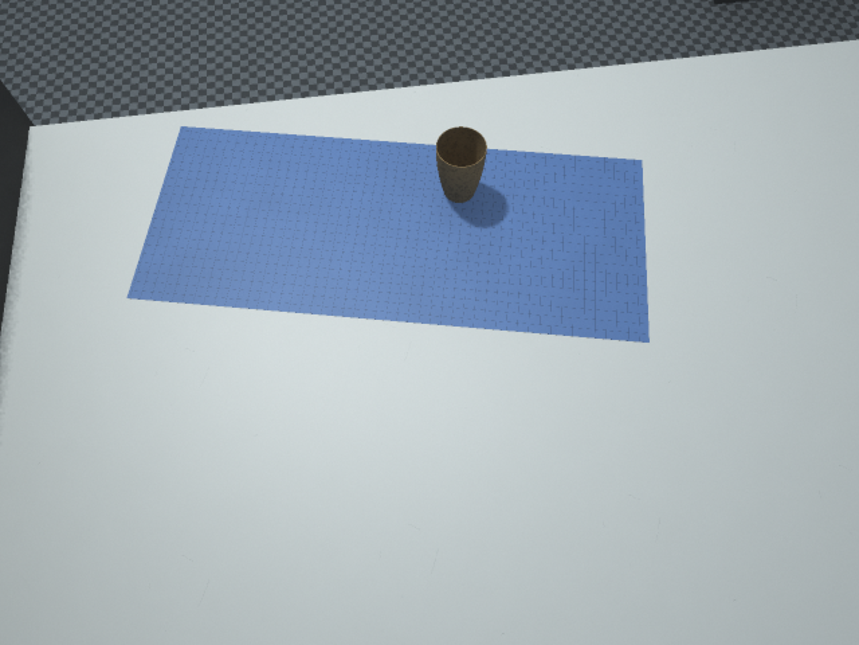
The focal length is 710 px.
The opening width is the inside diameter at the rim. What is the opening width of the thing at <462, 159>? 6.1 cm
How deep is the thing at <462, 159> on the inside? 8.6 cm
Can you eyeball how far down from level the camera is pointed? 64°
